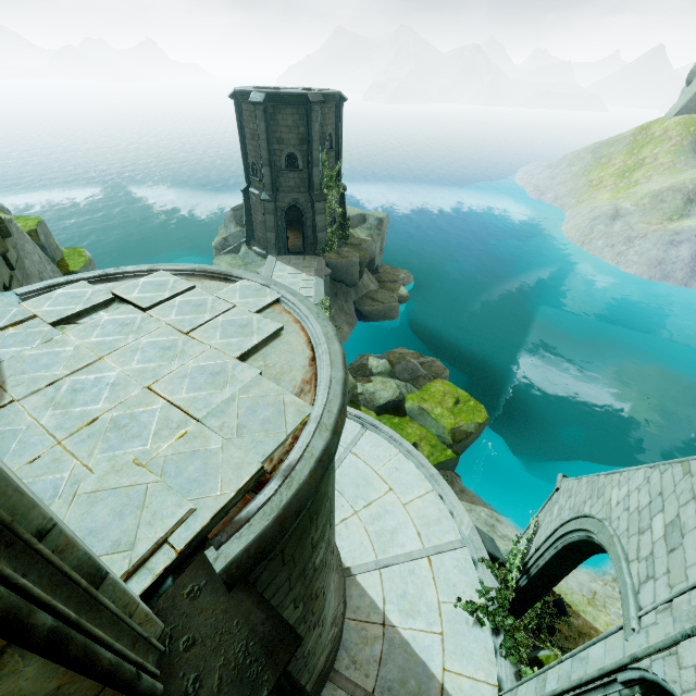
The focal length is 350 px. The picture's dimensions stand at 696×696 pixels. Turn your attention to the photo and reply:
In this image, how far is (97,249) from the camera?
6081 cm

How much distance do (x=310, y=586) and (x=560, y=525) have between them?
6.55 m

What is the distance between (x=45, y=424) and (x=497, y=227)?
6514 centimetres

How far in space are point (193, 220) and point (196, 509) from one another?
82.1 meters

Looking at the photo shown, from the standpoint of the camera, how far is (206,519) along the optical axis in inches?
108

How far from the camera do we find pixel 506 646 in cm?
812

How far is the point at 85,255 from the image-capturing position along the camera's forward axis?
42.1ft

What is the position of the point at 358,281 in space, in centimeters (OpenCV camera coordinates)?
(80, -515, 2681)

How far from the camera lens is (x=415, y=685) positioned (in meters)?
7.88

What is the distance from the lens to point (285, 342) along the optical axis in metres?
4.77

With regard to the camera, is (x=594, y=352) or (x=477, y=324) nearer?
(x=594, y=352)

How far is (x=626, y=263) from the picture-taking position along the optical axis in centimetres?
3759

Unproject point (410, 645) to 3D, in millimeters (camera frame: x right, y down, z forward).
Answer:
(1515, 7205, 8430)

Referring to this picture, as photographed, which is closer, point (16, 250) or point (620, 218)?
point (16, 250)

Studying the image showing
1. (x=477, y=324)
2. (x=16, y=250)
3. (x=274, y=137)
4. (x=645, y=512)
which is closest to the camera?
(x=645, y=512)

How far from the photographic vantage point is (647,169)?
4778 centimetres

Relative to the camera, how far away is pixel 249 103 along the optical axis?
70.3 feet

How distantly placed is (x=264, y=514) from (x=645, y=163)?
6816cm

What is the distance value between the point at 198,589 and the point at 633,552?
5.78 m

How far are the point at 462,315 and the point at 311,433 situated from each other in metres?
40.6

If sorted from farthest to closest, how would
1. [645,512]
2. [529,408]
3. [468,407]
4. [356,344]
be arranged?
[529,408] → [356,344] → [468,407] → [645,512]

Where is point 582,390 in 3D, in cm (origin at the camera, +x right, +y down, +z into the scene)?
(2222, 407, 3300)

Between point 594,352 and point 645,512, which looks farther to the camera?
point 594,352
